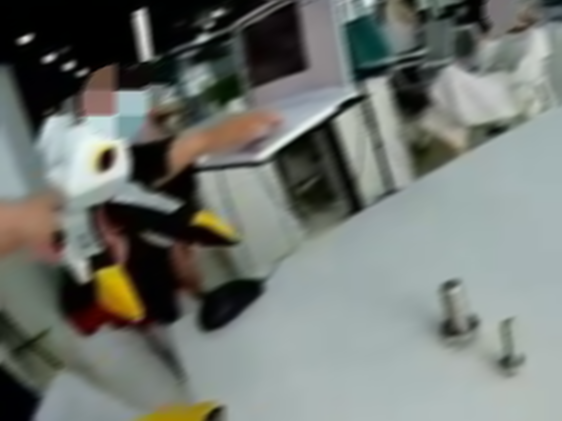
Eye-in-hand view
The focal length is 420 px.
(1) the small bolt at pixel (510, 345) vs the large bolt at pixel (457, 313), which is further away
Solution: the large bolt
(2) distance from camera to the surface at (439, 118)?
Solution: roughly 2179 mm
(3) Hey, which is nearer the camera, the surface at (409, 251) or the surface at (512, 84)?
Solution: the surface at (409, 251)
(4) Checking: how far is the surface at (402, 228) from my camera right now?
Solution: roughly 595 mm
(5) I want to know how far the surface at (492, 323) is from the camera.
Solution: roughly 352 mm
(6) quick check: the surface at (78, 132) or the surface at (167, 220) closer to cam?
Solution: the surface at (78, 132)
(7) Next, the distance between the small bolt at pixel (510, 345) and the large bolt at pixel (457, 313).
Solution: roughly 61 mm
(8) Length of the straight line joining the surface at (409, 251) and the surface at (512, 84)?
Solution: roughly 1864 mm
